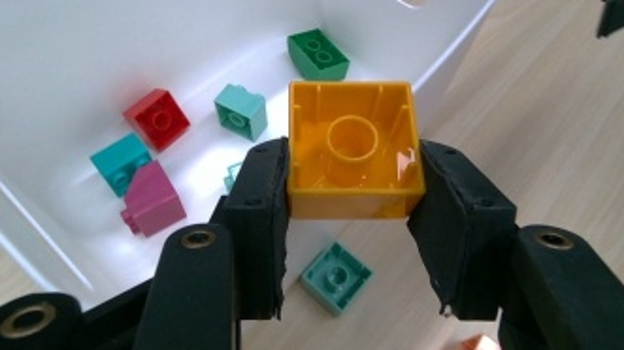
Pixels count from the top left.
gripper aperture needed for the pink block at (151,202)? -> About 1.3 inches.
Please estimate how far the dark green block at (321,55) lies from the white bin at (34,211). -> About 8.8 inches.
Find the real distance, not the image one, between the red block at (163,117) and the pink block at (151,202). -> About 2.9 inches.
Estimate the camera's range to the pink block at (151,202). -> About 9.5 inches.
